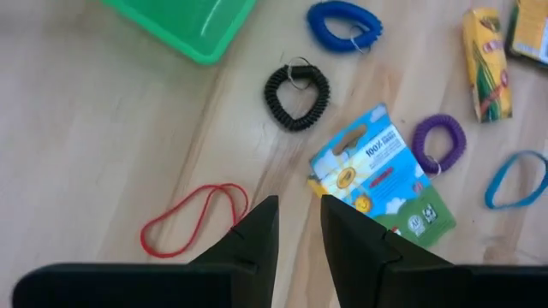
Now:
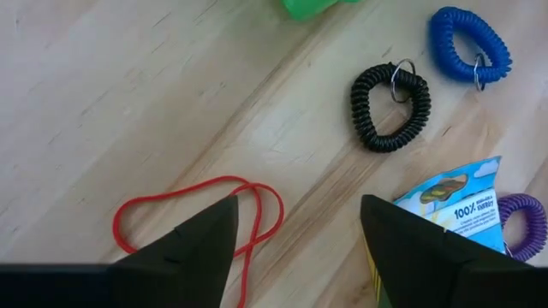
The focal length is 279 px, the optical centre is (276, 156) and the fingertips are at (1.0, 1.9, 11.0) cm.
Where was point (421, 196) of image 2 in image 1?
[333, 151]
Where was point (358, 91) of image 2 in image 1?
[268, 95]
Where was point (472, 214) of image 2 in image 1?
[380, 148]
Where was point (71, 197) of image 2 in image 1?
[112, 229]
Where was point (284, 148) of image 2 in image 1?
[233, 152]
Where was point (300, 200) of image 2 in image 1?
[258, 184]
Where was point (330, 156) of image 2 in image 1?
[269, 145]
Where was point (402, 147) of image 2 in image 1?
[317, 119]
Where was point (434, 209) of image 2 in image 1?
[348, 156]
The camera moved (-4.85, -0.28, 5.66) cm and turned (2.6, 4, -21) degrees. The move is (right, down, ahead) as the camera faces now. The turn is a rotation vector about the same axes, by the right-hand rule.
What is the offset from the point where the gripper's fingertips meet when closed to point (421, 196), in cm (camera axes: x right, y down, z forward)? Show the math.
Same point in image 1: (333, 151)
Lens distortion: small
Without the rotation = (333, 151) rotated by (-2.6, -4, 21) degrees = (309, 180)
Parallax in x = 309 − 421 = -112 px
Pixels from centre = 309 − 276 = 33 px
Depth = (focal length × move right − pixels from centre × move ahead) / parallax = (279 × (-4.85) − 33 × 5.66) / (-112) = (-1353.15 − 186.78) / (-112) = -1539.93 / (-112) = 13.7 cm
Right of the camera = (x − centre x) × depth / focal length = (421 − 276) × 13.7 / 279 = 7.1 cm
Down from the camera = (y − centre y) × depth / focal length = (196 − 156) × 13.7 / 279 = 2.0 cm
From the fingertips = (right, down, depth) − fingertips = (7.1, 2.0, 13.7) − (1.0, 1.9, 11.0) = (6.1, 0.1, 2.7) cm
Would closing now pinch that exact spot? no
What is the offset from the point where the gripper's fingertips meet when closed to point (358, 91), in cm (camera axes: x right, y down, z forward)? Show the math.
Same point in image 1: (268, 95)
Lens distortion: small
Without the rotation = (268, 95) rotated by (-2.6, -4, 21) degrees = (269, 105)
Parallax in x = 269 − 358 = -89 px
Pixels from centre = 269 − 276 = -7 px
Depth = (focal length × move right − pixels from centre × move ahead) / parallax = (279 × (-4.85) − (-7) × 5.66) / (-89) = (-1353.15 − (-39.62)) / (-89) = -1313.53 / (-89) = 14.8 cm
Right of the camera = (x − centre x) × depth / focal length = (358 − 276) × 14.8 / 279 = 4.3 cm
Down from the camera = (y − centre y) × depth / focal length = (91 − 156) × 14.8 / 279 = -3.4 cm
From the fingertips = (right, down, depth) − fingertips = (4.3, -3.4, 14.8) − (1.0, 1.9, 11.0) = (3.3, -5.3, 3.8) cm
Would closing now pinch that exact spot? no
